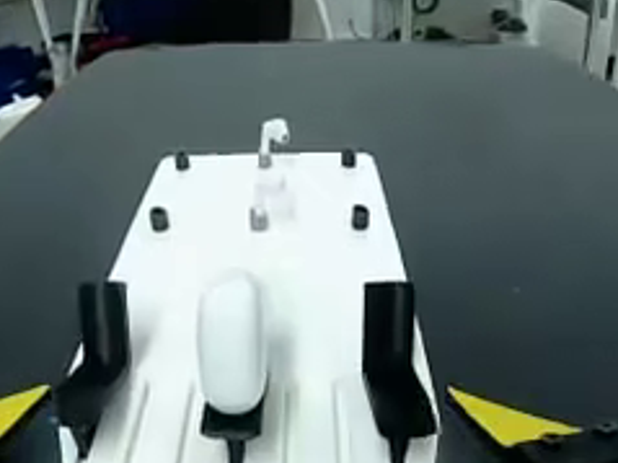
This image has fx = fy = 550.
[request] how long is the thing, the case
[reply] around 4.9 centimeters
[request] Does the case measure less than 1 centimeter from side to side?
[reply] No.
